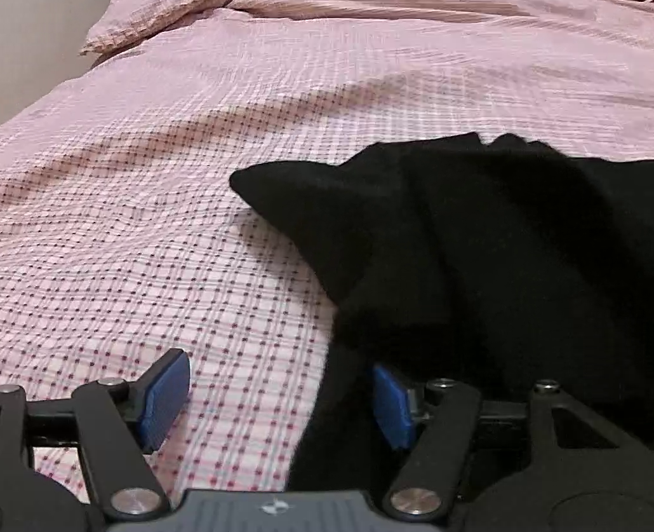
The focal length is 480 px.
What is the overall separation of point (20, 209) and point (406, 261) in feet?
0.94

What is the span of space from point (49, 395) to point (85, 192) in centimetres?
18.5

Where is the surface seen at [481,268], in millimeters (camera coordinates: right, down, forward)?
(47, 1, 139)

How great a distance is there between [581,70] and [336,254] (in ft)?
1.38

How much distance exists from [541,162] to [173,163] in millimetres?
253

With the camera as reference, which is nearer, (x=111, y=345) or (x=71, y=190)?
(x=111, y=345)

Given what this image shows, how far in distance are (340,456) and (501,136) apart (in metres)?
0.27

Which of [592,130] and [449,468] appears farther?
[592,130]

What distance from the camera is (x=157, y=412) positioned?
0.11 m

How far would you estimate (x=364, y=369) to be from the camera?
13.6cm

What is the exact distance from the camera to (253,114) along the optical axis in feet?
1.14

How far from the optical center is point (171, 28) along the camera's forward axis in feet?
2.81

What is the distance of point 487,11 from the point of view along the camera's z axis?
802 mm

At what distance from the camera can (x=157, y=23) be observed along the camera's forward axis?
32.97 inches

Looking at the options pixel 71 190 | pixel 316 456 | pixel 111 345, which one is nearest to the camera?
pixel 316 456

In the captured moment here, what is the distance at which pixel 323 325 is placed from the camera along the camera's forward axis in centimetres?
19.1

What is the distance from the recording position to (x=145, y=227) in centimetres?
26.2

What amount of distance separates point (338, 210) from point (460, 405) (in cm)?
9.8

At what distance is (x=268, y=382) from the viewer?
6.61 inches

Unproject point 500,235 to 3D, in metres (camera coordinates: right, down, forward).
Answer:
(0.056, -0.009, 0.146)

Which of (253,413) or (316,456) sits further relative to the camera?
(253,413)

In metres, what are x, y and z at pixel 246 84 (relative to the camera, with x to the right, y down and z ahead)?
(-0.080, -0.186, 0.459)

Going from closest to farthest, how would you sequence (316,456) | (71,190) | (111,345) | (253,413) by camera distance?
1. (316,456)
2. (253,413)
3. (111,345)
4. (71,190)
